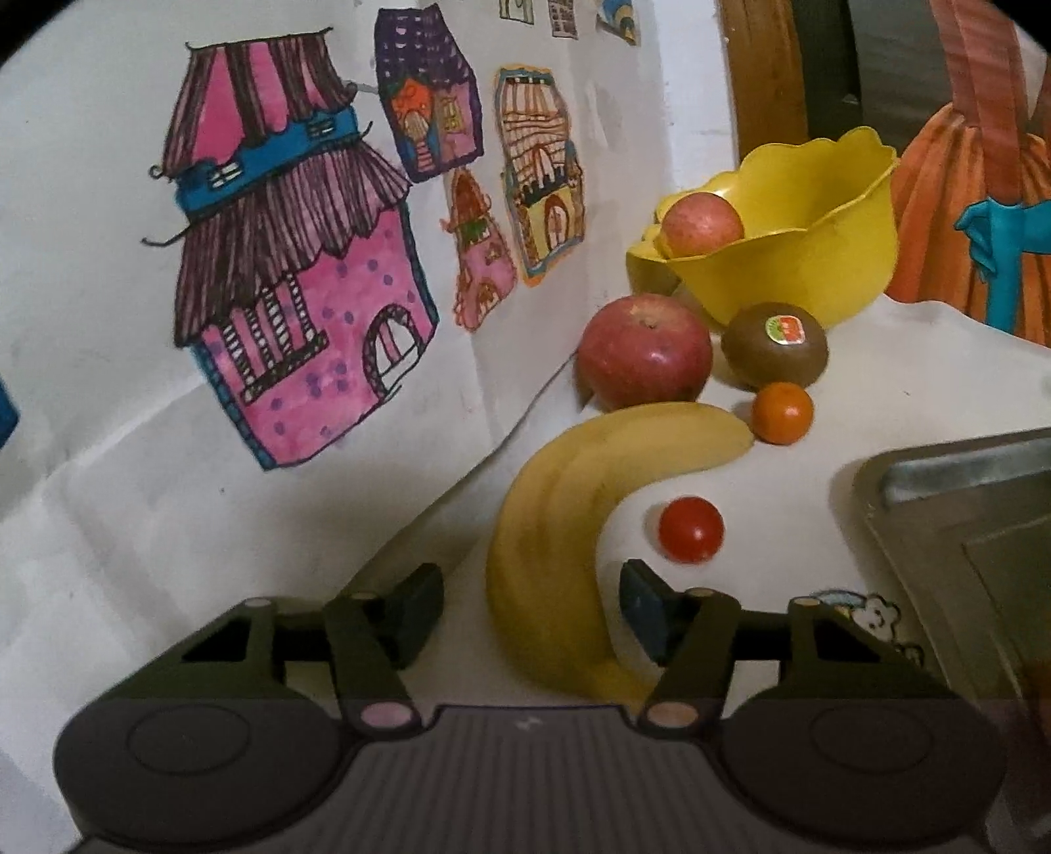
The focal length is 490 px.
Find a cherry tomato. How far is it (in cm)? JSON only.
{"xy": [691, 529], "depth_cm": 16.4}
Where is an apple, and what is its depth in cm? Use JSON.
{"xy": [644, 348], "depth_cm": 22.0}
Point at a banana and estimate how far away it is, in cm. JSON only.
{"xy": [542, 585], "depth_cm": 14.3}
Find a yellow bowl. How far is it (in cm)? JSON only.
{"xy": [819, 247], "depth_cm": 22.0}
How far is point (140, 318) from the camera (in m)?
0.073
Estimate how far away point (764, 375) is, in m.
0.241
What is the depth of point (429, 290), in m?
0.144
